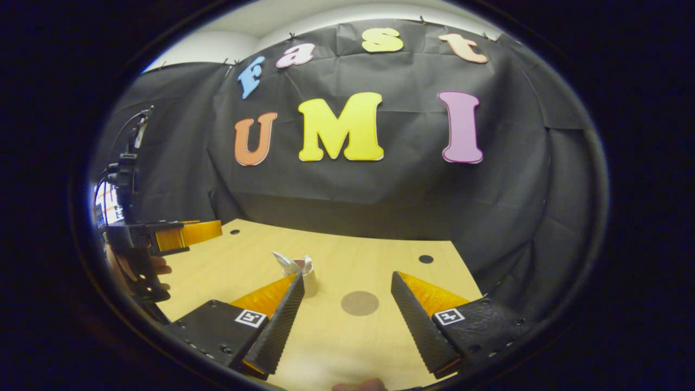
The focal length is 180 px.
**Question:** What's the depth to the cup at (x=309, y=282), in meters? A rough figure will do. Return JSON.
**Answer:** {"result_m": 0.39}

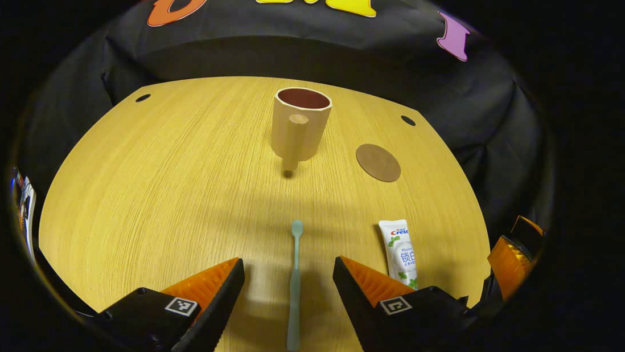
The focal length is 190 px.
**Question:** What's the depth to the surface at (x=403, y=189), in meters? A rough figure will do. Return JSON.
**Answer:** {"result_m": 0.28}

